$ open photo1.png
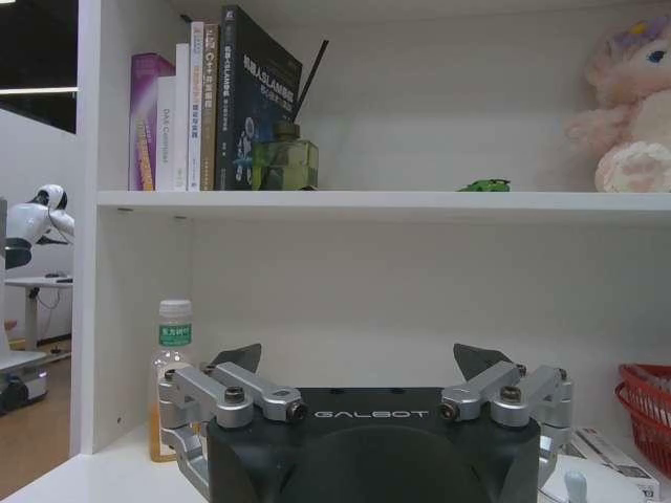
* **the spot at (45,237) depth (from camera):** 119.0 inches
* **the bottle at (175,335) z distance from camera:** 20.9 inches
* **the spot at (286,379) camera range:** 28.7 inches
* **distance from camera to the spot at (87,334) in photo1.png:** 21.0 inches
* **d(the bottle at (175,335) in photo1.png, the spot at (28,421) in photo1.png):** 97.4 inches
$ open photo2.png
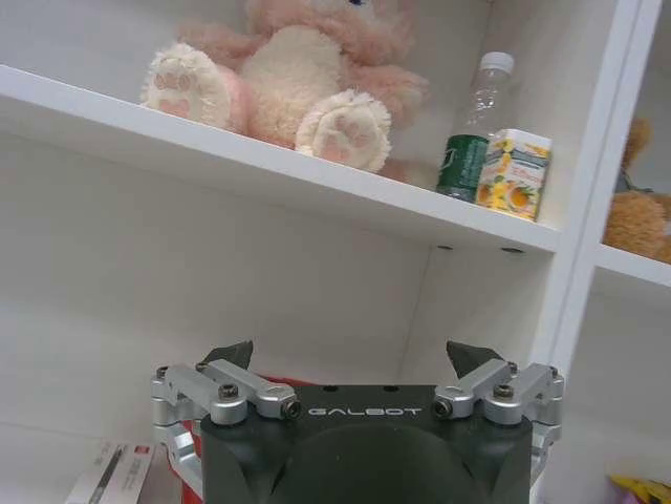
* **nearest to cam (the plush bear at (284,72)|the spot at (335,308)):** the plush bear at (284,72)
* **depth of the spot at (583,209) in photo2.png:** 12.6 inches
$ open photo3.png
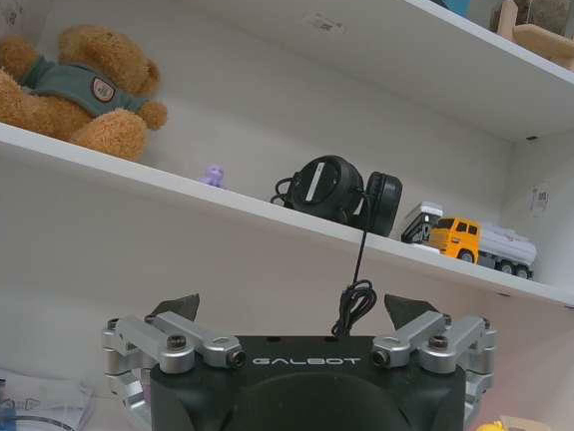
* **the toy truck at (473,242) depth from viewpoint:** 26.9 inches
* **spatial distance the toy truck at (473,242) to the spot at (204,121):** 20.2 inches
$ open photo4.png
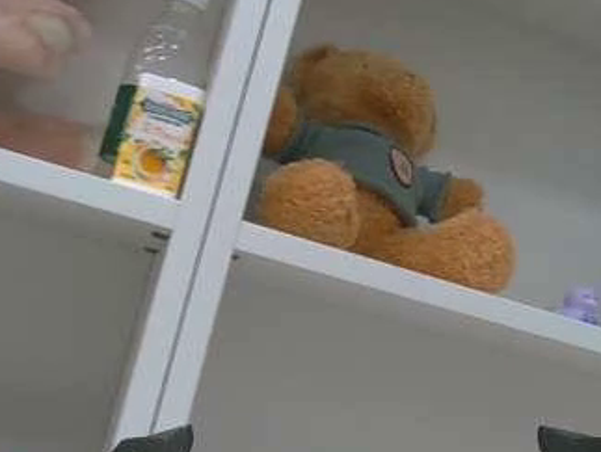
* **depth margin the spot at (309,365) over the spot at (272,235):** 9.3 inches
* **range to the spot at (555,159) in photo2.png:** 13.5 inches
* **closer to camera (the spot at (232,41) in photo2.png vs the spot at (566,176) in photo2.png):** the spot at (566,176) in photo2.png
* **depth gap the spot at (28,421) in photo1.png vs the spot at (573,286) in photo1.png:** 65.4 inches
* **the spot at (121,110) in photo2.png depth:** 10.2 inches
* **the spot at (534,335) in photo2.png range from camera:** 12.5 inches
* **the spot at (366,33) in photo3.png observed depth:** 24.6 inches
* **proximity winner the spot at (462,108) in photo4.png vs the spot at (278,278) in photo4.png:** the spot at (278,278) in photo4.png
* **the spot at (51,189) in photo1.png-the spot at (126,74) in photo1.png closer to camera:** the spot at (126,74) in photo1.png
